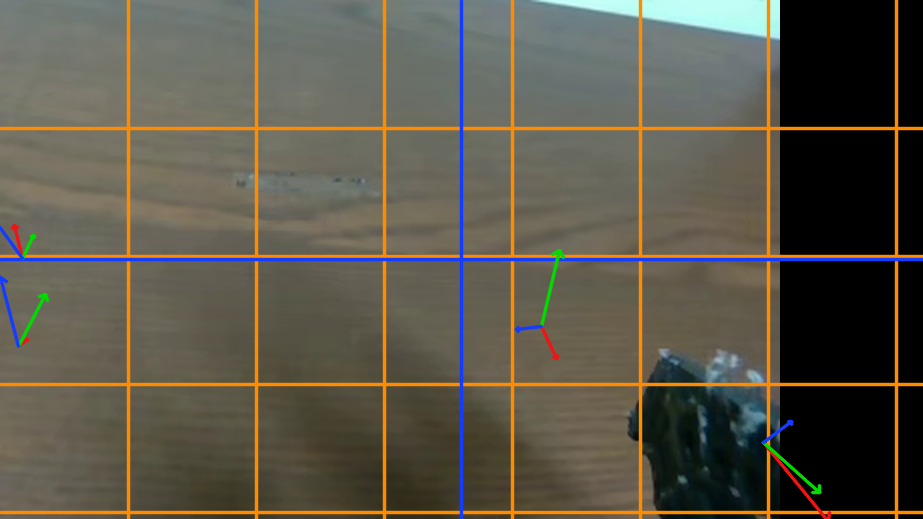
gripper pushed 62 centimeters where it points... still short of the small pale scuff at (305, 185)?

Nope

